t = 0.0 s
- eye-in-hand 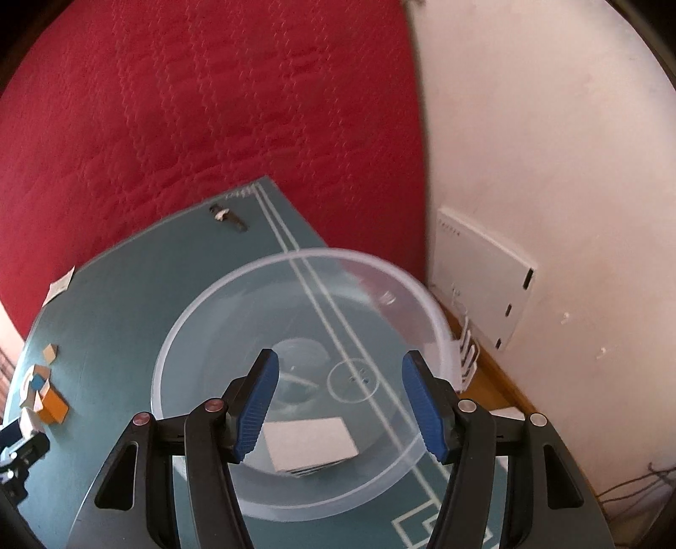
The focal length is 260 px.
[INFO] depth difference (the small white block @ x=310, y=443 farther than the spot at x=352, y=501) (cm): 3.8
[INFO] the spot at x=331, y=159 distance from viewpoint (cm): 64.9
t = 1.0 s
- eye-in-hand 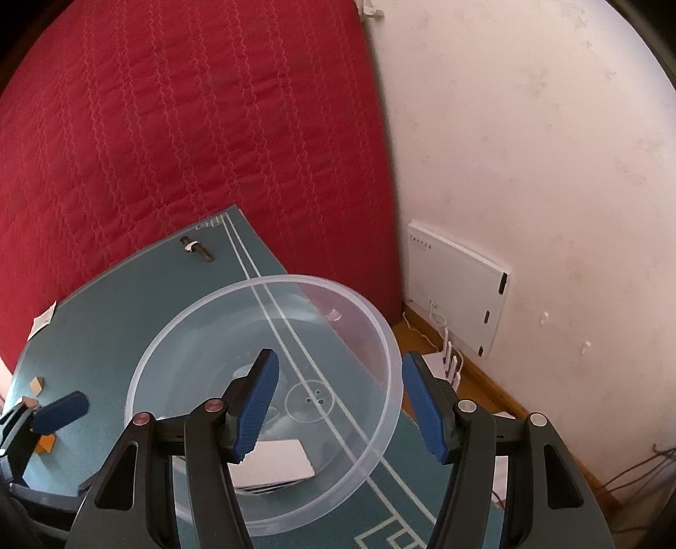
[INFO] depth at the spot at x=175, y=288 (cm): 34.6
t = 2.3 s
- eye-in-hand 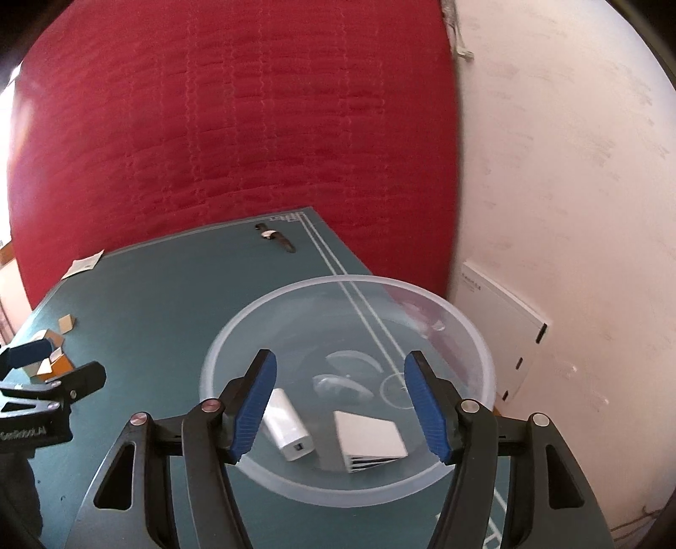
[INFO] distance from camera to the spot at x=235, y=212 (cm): 63.4
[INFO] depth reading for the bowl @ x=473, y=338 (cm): 19.5
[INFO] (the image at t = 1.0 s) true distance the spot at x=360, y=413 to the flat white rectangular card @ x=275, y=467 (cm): 7.0
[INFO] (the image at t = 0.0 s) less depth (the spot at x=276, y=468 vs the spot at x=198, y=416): spot at x=198, y=416
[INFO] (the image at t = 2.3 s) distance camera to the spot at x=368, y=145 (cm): 64.4
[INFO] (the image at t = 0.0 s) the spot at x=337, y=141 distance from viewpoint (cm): 62.6
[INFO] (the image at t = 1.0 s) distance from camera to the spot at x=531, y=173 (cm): 39.2
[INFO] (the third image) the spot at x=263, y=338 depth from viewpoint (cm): 24.1
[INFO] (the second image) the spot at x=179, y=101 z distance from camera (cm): 42.5
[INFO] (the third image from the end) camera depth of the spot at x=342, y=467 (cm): 13.4
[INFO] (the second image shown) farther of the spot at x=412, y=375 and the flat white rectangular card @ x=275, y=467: flat white rectangular card @ x=275, y=467
